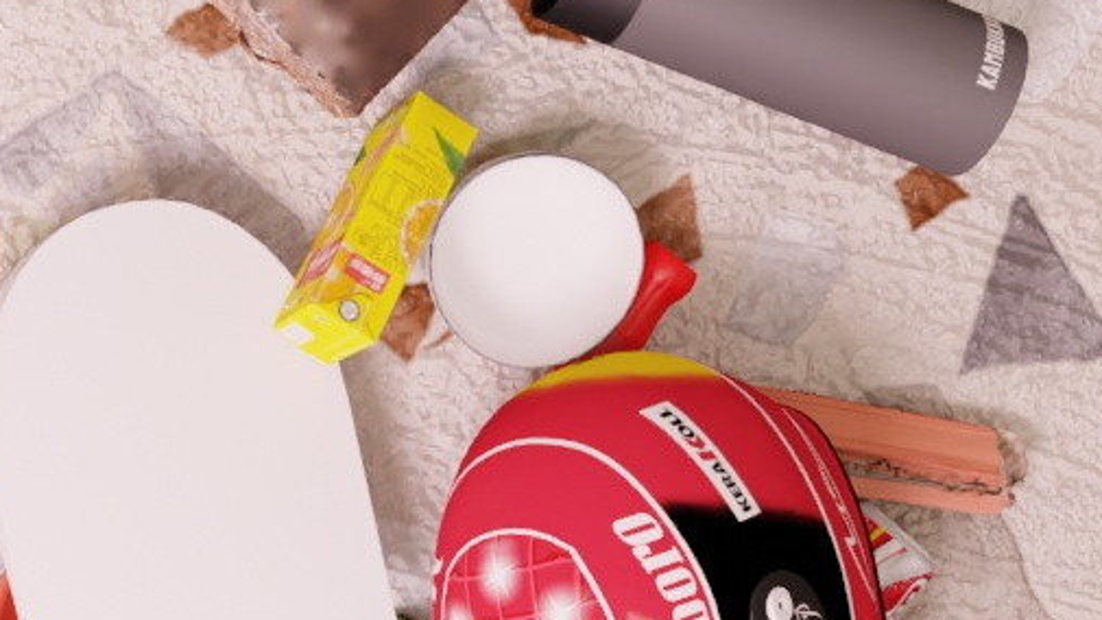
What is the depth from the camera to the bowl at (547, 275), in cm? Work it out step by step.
Edge pixels: (423, 261), (644, 261)
Real span across the line of sight ≈ 11.7 cm
Span in pixels = 644 - 423 = 221 px
Focal length ≈ 2000 px
Depth = focal length · real span / span in pixels = 2000 · 11.7 / 221 = 105.9 cm
